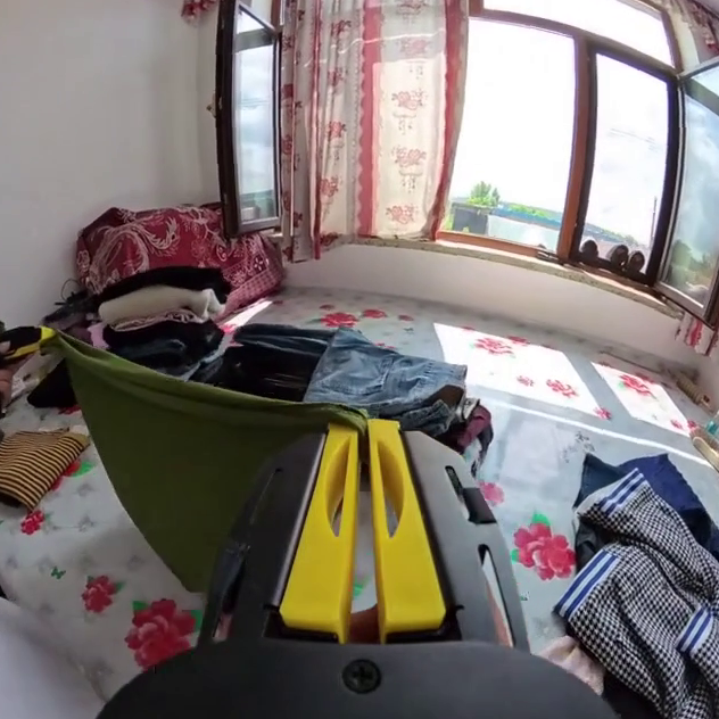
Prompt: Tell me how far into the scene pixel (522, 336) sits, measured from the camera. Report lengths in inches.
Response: 64.2

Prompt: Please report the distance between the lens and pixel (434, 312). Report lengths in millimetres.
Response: 1840

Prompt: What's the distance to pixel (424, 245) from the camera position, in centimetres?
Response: 175.8

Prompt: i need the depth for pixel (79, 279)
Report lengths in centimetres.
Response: 120.7

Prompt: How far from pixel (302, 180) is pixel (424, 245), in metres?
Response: 0.800

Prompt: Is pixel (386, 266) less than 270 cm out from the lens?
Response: Yes.

